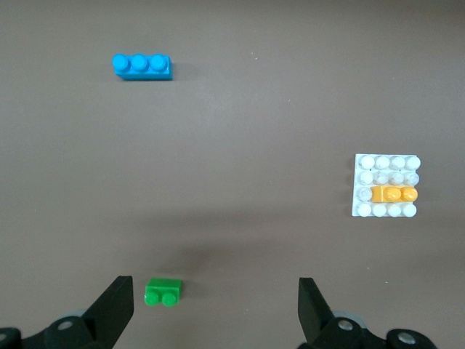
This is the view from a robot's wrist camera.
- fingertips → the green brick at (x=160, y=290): 42 centimetres
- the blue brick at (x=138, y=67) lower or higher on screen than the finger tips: Higher
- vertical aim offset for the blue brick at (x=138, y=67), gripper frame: 22 centimetres up
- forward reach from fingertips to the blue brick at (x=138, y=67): 33 centimetres
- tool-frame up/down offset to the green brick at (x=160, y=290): 18 centimetres down
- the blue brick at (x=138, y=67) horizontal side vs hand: Left
